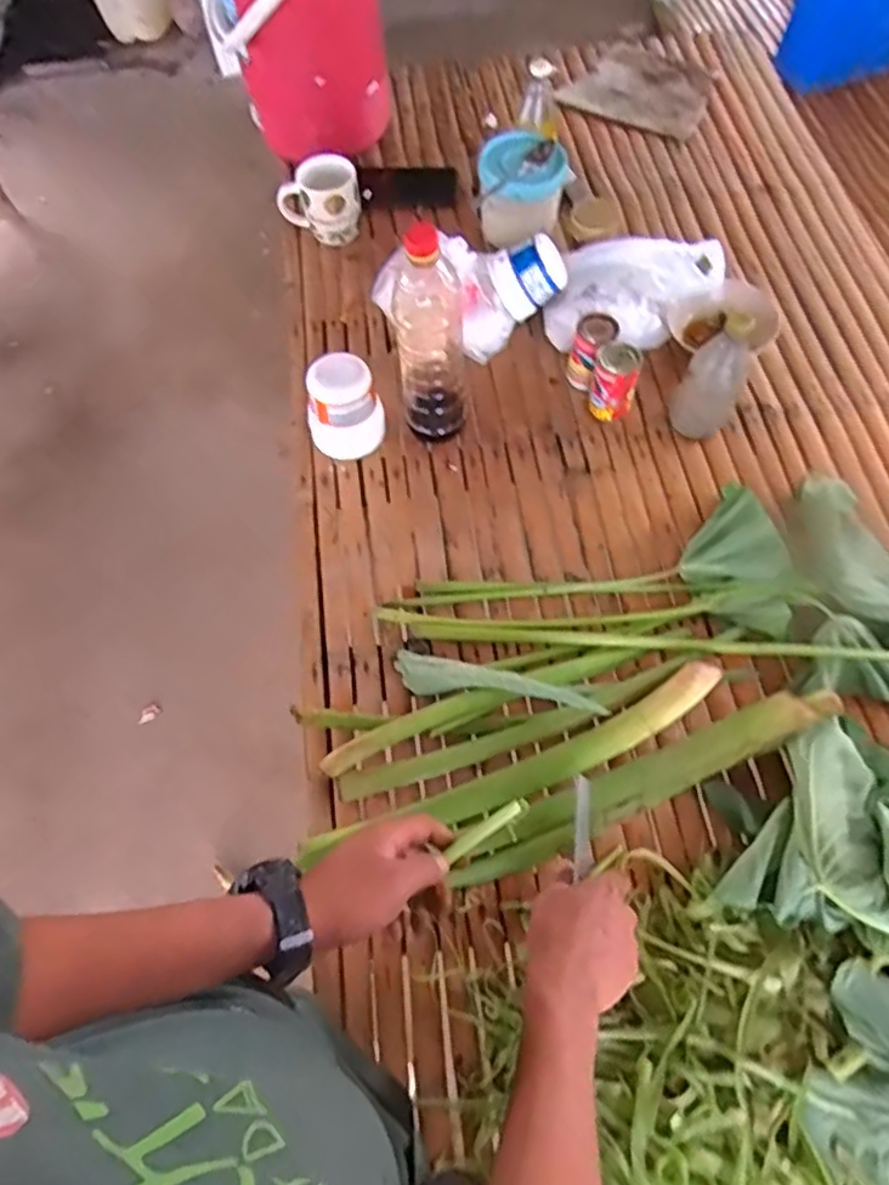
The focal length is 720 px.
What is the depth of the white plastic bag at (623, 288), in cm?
95.8
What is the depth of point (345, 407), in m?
0.852
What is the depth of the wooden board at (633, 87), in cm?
123.5
